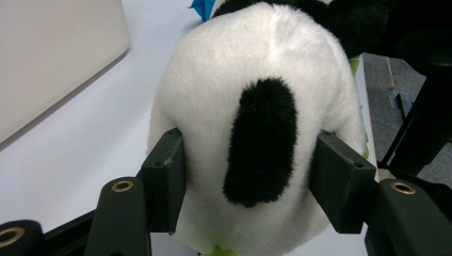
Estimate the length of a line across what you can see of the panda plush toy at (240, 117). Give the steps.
Real span ≈ 9.4 cm
Opposite edges: (154, 102), (365, 139)
Span in pixels = √((365 - 154)² + (139 - 102)²) = 214 px
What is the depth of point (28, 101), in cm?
21.4
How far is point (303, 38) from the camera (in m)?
0.083
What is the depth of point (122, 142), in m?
0.222
